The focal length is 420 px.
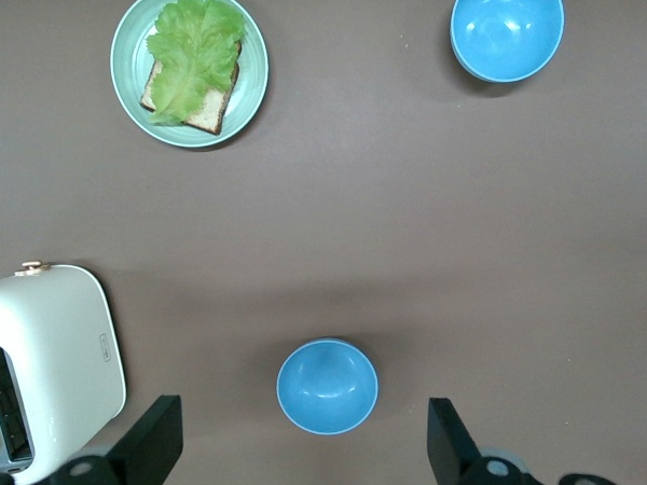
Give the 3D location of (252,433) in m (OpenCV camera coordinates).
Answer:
(-0.105, 0.284, 0.616)

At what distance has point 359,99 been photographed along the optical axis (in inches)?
21.86

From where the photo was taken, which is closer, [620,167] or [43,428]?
[43,428]

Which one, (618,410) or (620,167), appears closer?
(620,167)

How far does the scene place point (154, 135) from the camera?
1.789ft

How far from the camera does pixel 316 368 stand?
58.9 centimetres

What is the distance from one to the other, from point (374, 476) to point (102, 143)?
617 mm

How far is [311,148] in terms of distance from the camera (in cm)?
56.5

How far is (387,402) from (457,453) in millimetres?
526

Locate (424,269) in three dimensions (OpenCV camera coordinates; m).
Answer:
(0.141, 0.038, 0.580)

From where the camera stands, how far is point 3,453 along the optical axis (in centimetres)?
46.1

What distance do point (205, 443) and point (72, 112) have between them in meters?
0.504

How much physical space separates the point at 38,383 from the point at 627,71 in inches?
31.48

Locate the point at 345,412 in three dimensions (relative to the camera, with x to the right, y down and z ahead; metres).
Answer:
(0.031, 0.234, 0.571)

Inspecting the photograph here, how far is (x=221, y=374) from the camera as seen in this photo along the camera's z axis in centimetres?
60.6

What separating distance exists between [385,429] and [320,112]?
18.22 inches

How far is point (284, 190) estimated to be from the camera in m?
0.572

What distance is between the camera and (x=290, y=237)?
58.0 cm

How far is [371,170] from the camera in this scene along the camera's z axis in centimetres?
56.6

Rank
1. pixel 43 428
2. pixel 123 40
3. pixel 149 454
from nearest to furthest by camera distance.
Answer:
pixel 149 454 < pixel 43 428 < pixel 123 40

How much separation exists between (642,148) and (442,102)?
27.9cm

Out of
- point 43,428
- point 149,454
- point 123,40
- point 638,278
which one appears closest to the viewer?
point 149,454
